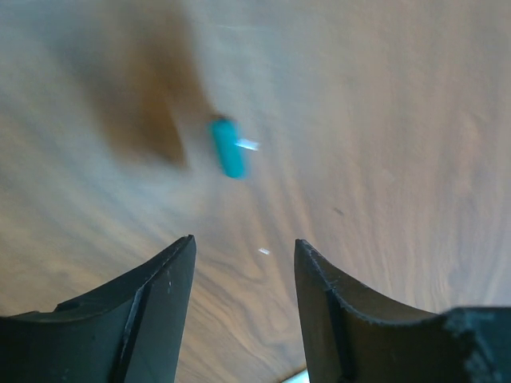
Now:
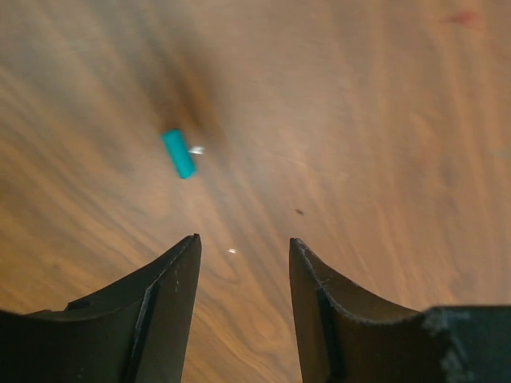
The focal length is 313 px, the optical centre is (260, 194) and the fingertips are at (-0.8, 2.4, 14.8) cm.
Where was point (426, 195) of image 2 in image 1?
[454, 195]
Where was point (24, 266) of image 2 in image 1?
[22, 274]
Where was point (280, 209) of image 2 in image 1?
[320, 208]
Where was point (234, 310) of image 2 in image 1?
[254, 309]
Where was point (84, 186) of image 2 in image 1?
[106, 182]
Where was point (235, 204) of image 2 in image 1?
[276, 203]
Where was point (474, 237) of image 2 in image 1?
[481, 233]
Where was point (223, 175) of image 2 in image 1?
[270, 172]
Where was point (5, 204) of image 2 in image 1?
[5, 203]
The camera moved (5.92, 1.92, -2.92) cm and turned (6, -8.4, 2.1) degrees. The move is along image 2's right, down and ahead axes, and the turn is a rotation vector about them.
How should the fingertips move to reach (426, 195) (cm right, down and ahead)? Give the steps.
In image 1: (454, 195)
Lens distortion: small
Corrected for the turn = (454, 195) rotated by (-6, 8.4, -2.1) degrees = (526, 221)
Parallax in x = 526 - 426 = 100 px
Pixels from centre = 526 - 260 = 266 px
Depth = (focal length × move right - pixels from centre × move ahead) / parallax = (313 × 5.92 - 266 × (-2.92)) / 100 = (1852.96 - (-776.72)) / 100 = 2629.68 / 100 = 26.3 cm
Right of the camera ≈ 14.1 cm
Down from the camera ≈ 0.1 cm
From the fingertips = (right, down, depth) - fingertips = (14.1, 0.1, 26.3) - (-0.8, 2.4, 14.8) = (14.9, -2.3, 11.5) cm
Between the fingers? no
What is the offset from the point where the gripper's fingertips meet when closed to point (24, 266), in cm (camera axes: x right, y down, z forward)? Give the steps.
In image 1: (22, 274)
Lens distortion: small
Corrected for the turn = (22, 274) rotated by (-6, 8.4, -2.1) degrees = (85, 308)
Parallax in x = 85 - 24 = 61 px
Pixels from centre = 85 - 260 = -175 px
Depth = (focal length × move right - pixels from centre × move ahead) / parallax = (313 × 5.92 - (-175) × (-2.92)) / 61 = (1852.96 - 511) / 61 = 1341.96 / 61 = 22.0 cm
Right of the camera ≈ -16.9 cm
Down from the camera ≈ 5.1 cm
From the fingertips = (right, down, depth) - fingertips = (-16.9, 5.1, 22.0) - (-0.8, 2.4, 14.8) = (-16.1, 2.7, 7.2) cm
Between the fingers? no
